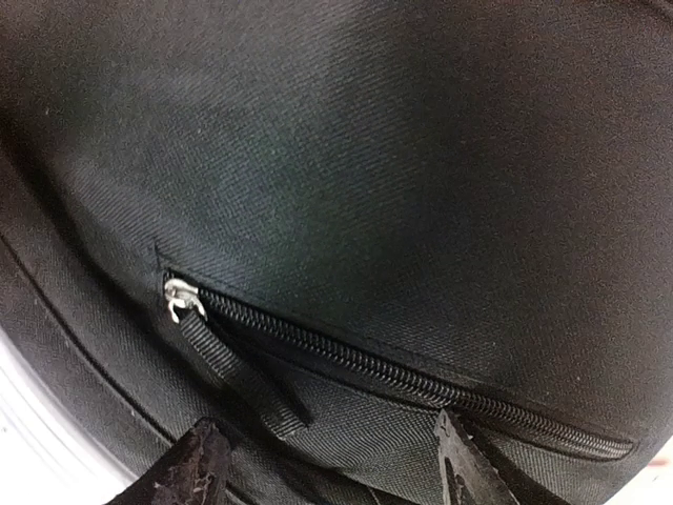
Give a pixel on a closed zip, and its distance along the optical axis in millimetres. Don't guess: give "none" if it isn't shown. Answer: [400, 374], 86 mm
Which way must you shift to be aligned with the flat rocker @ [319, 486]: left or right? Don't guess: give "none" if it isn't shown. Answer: none
